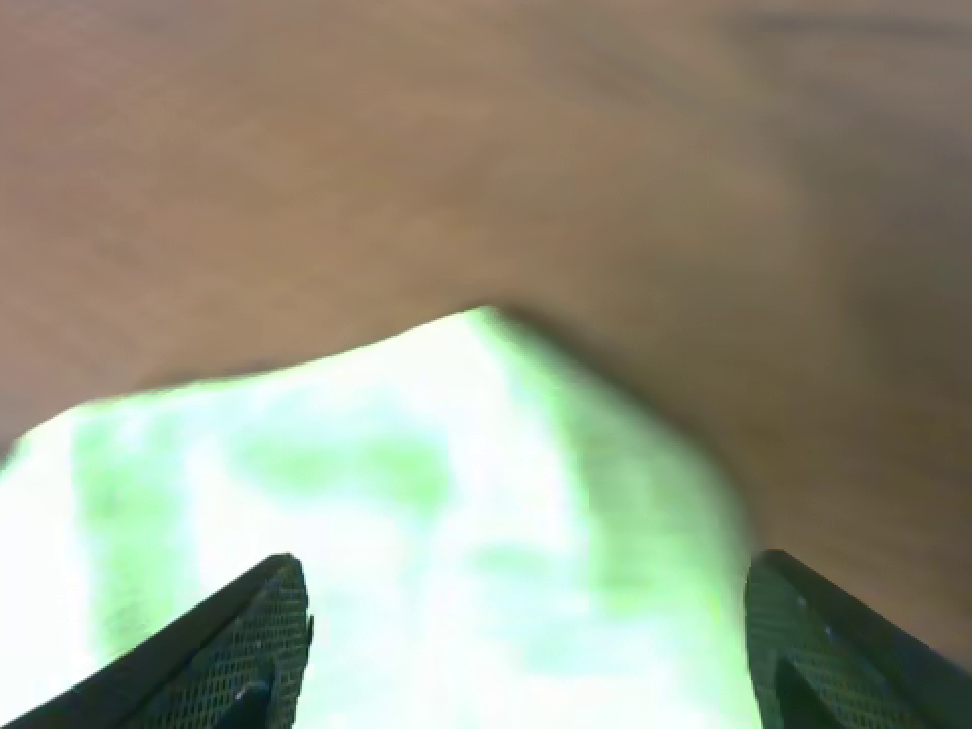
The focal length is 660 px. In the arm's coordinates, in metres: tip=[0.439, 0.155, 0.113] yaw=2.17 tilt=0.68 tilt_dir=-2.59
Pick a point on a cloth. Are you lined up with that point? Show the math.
Cloth: at (505, 519)
Where the gripper would land if it went straight down: (506, 564)
Error right in the picture ≈ -0.001 m
Error up in the picture ≈ 0.014 m
Picture right, in the arm's axes = (cos(yaw), sin(yaw)) = (cos(2.17), sin(2.17)) = (-0.564, 0.826)
Picture up, in the arm's axes = (-sin(yaw), cos(yaw)) = (-0.826, -0.564)
Move = error right × picture right + error up × picture up = -0.001 × (-0.564, 0.826) + 0.014 × (-0.826, -0.564) = (-0.011, -0.009) m
Target = tip + move = (0.439, 0.155) + (-0.011, -0.009) = (0.428, 0.146) m
Length of the move = √((-0.011)² + (-0.009)²) = 0.014 m
Lined up (within 0.02 m)? 0.014 < 0.02, so yes
